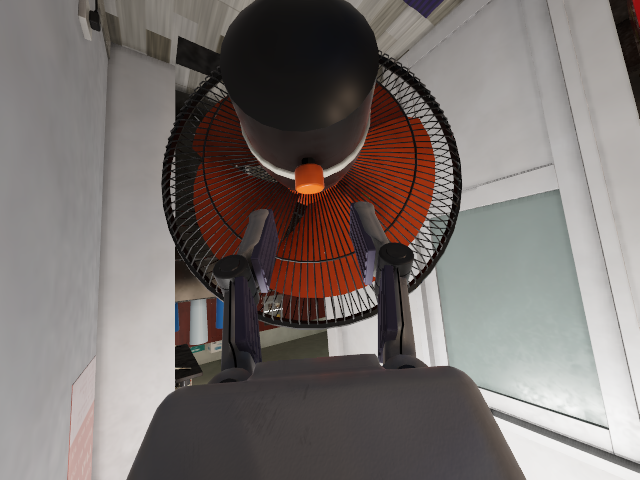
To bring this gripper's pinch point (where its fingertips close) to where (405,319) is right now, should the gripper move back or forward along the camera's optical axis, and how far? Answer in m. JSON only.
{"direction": "back", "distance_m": 0.052}

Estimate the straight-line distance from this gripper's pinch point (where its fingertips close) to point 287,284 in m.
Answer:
0.214

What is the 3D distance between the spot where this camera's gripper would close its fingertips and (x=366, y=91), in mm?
98

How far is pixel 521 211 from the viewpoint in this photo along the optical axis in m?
0.919

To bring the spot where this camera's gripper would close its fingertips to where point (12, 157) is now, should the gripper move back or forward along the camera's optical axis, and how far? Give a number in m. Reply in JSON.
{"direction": "forward", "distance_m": 0.249}

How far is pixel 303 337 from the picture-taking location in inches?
180.00

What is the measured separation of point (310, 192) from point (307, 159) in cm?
2.5

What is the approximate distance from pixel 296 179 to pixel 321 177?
0.061 ft

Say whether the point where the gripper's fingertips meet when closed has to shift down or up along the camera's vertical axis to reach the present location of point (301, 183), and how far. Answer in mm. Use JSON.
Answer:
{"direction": "up", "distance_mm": 38}

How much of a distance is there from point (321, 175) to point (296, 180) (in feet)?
0.062

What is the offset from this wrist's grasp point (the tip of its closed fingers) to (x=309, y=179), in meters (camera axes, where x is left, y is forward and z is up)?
(0.004, 0.032, 0.041)

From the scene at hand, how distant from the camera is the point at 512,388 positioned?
936mm

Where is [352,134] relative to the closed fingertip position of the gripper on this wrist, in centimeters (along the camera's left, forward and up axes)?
(-2.8, 3.8, 7.6)

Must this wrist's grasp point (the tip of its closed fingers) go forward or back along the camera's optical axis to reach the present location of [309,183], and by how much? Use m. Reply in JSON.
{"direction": "forward", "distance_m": 0.032}

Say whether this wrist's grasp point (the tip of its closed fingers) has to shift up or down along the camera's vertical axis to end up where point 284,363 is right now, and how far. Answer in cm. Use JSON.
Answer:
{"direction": "down", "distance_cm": 3.4}

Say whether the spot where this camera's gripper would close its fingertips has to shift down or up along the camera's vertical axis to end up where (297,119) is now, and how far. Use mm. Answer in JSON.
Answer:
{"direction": "up", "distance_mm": 71}

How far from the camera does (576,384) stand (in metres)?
0.795

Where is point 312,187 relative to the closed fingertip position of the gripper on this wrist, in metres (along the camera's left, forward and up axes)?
(0.002, 0.037, 0.036)

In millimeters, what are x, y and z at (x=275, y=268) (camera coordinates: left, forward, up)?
(65, 344, -42)

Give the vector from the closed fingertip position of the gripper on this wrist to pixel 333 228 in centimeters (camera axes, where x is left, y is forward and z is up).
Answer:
(-2.3, 19.6, 1.3)
